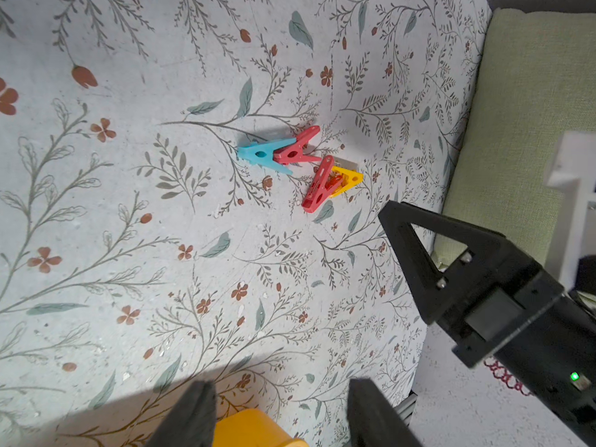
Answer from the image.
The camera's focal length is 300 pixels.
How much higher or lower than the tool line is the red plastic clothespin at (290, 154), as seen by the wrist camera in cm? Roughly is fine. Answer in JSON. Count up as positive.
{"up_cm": 2}
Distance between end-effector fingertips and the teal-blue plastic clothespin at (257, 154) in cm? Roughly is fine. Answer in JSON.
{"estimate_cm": 18}
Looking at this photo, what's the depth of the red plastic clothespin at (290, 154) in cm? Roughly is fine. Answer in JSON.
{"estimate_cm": 27}
